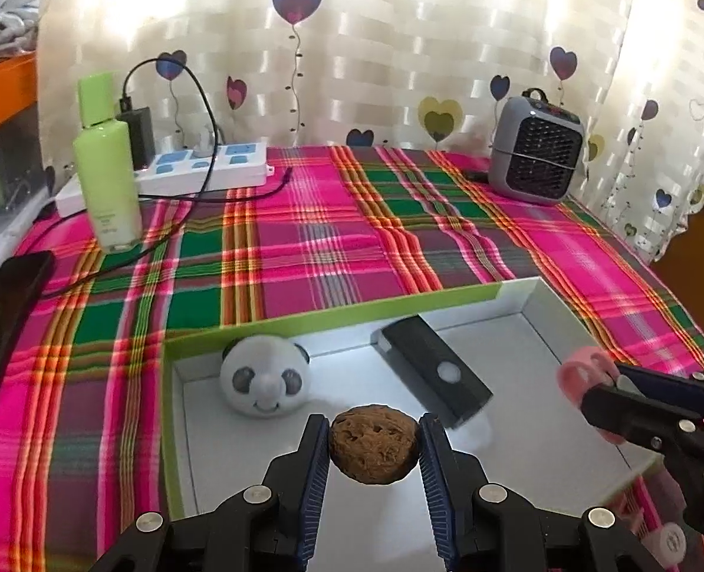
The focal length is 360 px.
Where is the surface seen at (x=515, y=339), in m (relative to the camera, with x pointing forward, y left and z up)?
(0.229, -0.112, -0.035)

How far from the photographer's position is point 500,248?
31.2 cm

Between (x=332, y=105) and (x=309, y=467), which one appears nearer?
(x=309, y=467)

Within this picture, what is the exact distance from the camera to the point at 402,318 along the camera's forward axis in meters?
0.203

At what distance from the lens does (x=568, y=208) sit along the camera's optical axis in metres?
0.443

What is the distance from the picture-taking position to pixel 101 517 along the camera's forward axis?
117 mm

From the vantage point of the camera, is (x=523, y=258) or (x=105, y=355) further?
(x=523, y=258)

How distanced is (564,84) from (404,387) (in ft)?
2.094

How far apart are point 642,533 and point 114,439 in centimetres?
30.7

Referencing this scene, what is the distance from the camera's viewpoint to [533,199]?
1.348 feet

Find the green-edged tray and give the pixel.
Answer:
(545,309)

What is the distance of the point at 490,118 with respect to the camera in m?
0.515

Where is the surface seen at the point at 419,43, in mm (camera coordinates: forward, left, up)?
(440, -91, 360)

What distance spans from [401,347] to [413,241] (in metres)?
0.135

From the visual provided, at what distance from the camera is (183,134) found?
467 mm

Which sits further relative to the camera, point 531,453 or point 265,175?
point 265,175

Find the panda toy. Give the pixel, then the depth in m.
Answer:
(266, 383), 0.164 m

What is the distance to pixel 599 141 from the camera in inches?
22.24

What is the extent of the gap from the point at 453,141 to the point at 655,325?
16.12 inches
